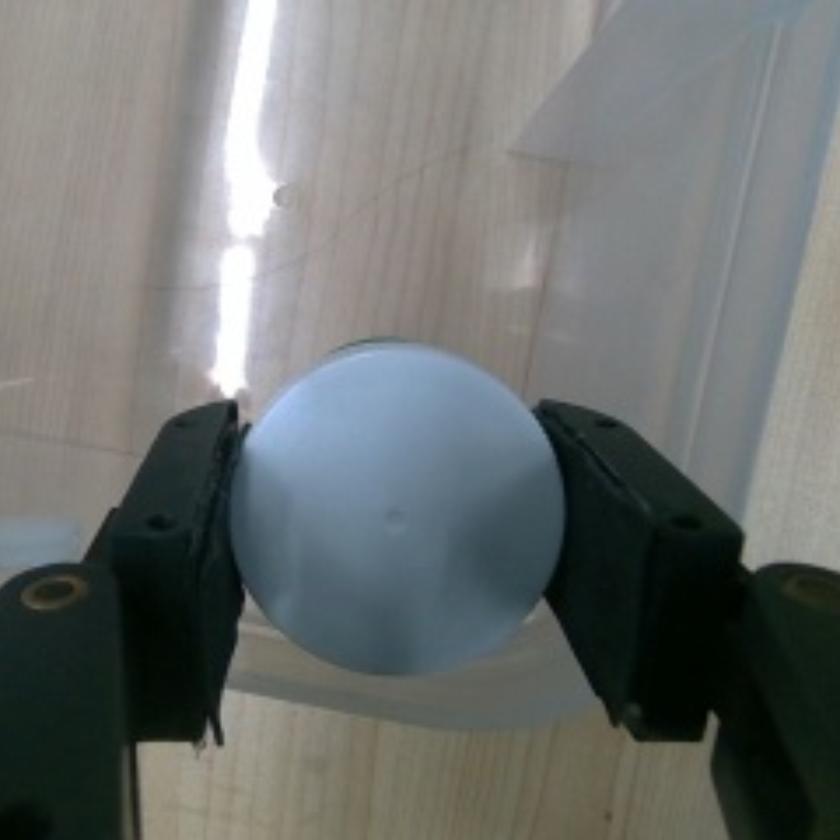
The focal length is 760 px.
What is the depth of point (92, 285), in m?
0.197
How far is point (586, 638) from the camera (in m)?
0.084
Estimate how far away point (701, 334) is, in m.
0.189
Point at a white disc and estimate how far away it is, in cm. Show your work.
Pixel: (397, 495)
Opposite edges: (232, 509), (561, 509)
Size in the image = 561 - 232 = 329 px
Physical size ≈ 3.7 cm
Depth = focal length * physical size / size in the image = 760 * 3.7 / 329 = 8.5 cm
